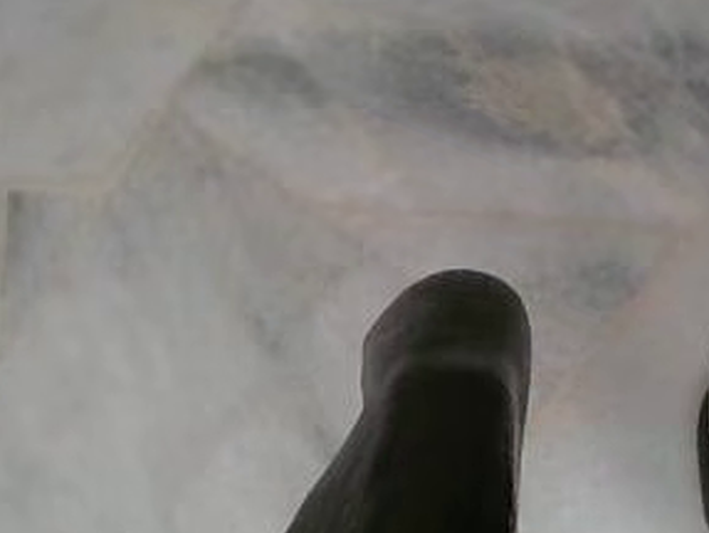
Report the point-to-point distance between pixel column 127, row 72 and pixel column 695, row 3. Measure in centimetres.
36.2
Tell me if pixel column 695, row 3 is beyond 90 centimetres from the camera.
No
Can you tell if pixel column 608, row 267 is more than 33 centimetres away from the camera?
Yes
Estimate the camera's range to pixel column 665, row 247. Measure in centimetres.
59.5
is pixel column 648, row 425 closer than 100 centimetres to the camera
Yes
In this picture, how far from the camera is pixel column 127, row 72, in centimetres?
67.2
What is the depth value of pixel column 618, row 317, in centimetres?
60.4
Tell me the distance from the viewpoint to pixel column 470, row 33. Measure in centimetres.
61.8
